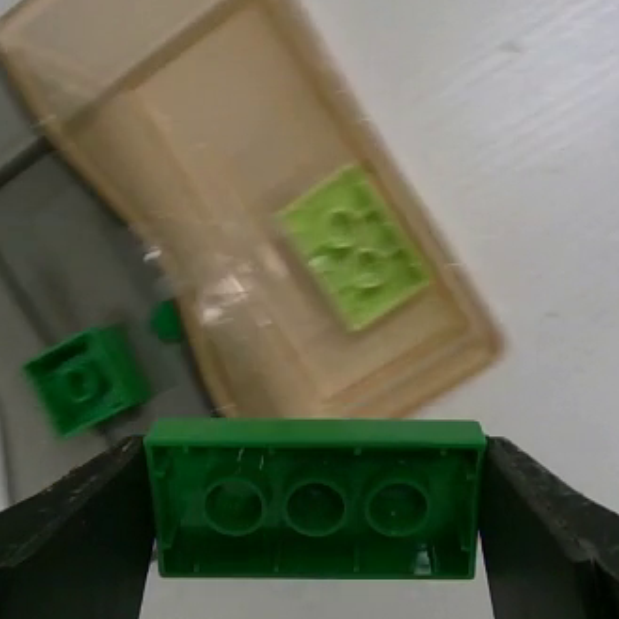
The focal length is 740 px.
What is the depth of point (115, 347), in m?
0.27
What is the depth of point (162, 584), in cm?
29.9
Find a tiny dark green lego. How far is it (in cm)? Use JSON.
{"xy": [85, 379], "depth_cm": 27.0}
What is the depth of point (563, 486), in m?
0.11
